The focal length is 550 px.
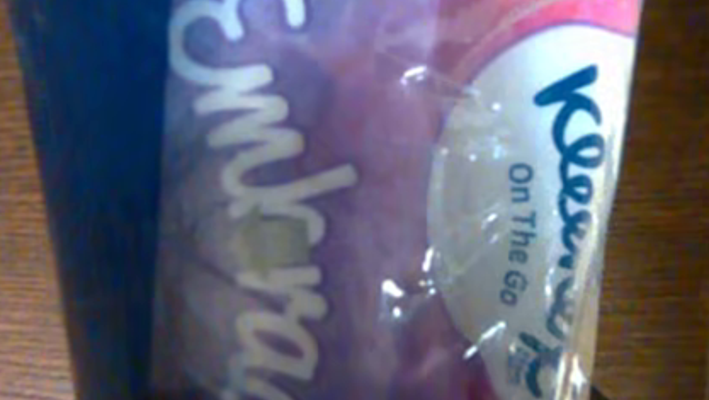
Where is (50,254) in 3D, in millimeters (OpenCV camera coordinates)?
(-69, 12, 128)

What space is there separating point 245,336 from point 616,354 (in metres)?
0.083

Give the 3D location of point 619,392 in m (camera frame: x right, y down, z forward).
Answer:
(0.054, 0.039, 0.112)

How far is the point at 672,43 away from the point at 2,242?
0.148 metres

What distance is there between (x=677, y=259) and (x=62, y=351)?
0.135 metres

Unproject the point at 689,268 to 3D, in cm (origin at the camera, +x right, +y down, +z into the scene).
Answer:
(6.5, 1.3, 10.5)

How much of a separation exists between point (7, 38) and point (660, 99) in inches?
5.29

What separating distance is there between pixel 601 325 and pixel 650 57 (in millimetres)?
53

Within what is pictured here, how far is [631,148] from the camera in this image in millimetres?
103

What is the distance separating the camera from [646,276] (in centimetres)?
10.7

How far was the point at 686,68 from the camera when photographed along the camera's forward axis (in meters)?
0.098

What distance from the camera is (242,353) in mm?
62

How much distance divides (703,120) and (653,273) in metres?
0.031

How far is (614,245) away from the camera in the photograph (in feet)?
0.350

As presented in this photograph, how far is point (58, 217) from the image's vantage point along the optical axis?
124 mm

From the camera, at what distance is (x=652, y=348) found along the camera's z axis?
4.31 inches

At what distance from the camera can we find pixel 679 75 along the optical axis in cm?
9.9

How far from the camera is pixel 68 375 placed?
0.133 meters
